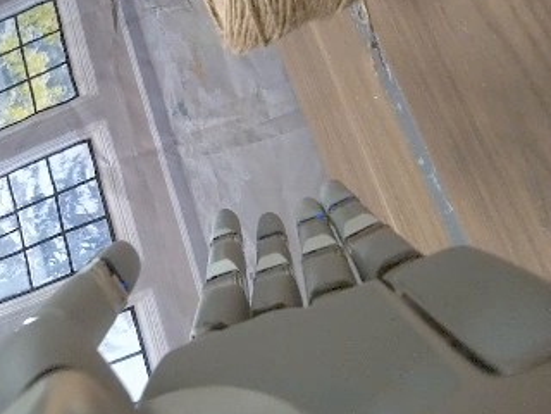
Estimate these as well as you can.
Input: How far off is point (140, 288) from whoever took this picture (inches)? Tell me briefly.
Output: Point (140, 288) sits 19.3 in from the camera.
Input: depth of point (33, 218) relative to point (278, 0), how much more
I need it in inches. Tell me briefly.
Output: From the viewpoint, point (33, 218) is farther than point (278, 0) by approximately 13.5 in.
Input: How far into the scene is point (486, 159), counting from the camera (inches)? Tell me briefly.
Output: Seen from the camera, point (486, 159) lies at a depth of 8.5 in.
